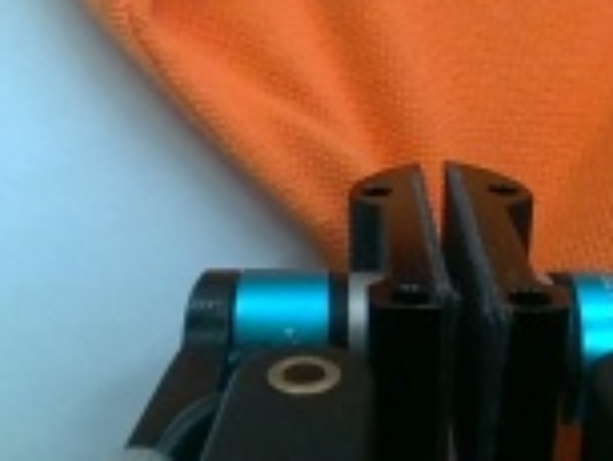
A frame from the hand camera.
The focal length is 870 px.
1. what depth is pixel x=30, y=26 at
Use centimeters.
About 13.2 cm from the camera.
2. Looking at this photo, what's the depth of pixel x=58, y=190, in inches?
About 4.7 in.
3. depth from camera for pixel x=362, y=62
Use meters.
Maybe 0.124 m.
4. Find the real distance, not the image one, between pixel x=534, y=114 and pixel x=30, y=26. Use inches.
I get 3.0 in.
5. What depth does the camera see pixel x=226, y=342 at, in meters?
Looks like 0.083 m.
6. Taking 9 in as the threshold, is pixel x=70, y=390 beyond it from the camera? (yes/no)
no
